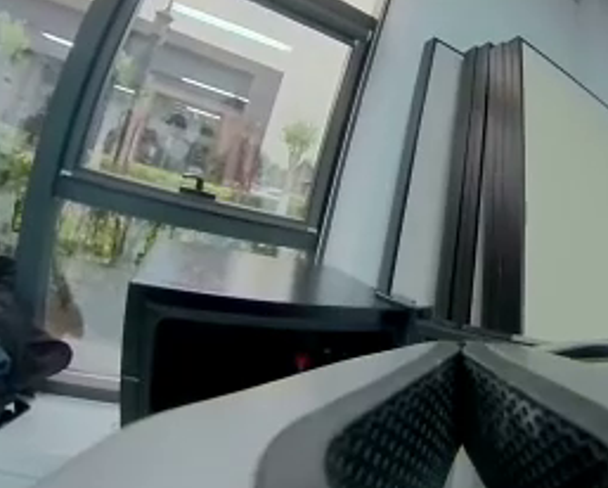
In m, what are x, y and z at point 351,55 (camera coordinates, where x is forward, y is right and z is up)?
(1.300, 0.145, 0.739)

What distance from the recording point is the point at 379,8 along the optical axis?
126.8 cm

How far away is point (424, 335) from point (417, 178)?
662 millimetres

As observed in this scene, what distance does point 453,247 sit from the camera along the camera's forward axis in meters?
0.951

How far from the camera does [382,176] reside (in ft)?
3.623

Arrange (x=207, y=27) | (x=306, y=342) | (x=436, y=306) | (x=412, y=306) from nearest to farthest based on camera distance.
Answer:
(x=412, y=306) < (x=306, y=342) < (x=436, y=306) < (x=207, y=27)

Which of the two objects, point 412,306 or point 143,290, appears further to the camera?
point 412,306

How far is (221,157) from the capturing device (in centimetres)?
127.3

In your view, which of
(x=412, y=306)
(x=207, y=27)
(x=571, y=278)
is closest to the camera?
(x=412, y=306)

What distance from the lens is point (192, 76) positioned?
1.197m

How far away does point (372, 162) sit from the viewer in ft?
3.707

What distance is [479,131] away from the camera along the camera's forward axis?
89.7cm

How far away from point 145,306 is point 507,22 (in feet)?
5.154

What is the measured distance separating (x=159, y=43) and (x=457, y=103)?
1.029m

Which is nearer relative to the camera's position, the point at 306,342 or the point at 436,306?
the point at 306,342

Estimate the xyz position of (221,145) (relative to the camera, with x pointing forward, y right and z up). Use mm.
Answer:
(1267, -295, 326)

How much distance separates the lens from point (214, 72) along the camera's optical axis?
3.979ft

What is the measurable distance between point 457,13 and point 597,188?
851 millimetres

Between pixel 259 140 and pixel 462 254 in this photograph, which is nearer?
pixel 462 254

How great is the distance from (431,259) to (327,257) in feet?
1.362

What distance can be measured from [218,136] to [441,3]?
36.84 inches

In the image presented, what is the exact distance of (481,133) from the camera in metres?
0.889

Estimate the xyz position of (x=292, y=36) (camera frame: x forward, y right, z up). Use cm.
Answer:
(125.5, -9.2, 76.5)
